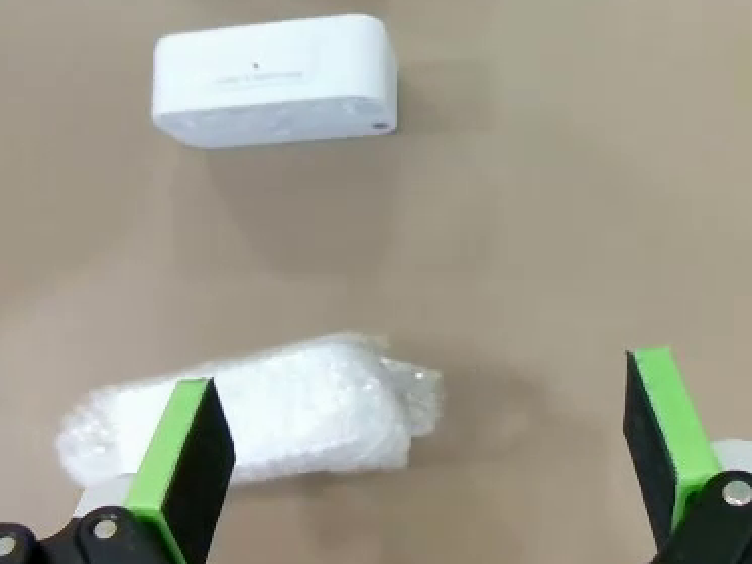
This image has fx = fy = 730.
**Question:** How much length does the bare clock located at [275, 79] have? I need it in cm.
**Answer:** Lengthwise, the bare clock located at [275, 79] comes in at around 13.7 cm.

